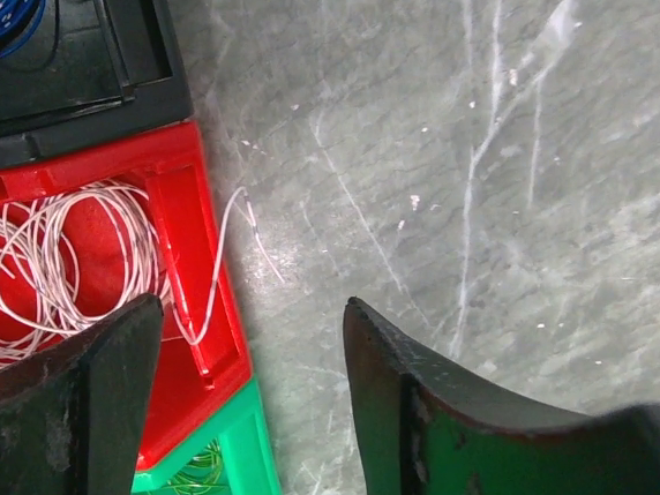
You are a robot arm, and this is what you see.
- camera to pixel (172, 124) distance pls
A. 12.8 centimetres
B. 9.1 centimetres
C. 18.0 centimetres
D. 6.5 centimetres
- C
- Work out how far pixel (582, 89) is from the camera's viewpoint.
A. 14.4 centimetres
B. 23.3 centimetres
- B
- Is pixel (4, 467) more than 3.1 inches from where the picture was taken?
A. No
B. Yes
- A
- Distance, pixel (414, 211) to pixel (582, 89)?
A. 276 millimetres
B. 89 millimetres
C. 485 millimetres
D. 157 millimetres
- B
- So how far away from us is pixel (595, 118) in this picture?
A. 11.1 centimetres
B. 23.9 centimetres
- B
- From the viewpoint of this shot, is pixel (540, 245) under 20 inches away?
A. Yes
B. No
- A
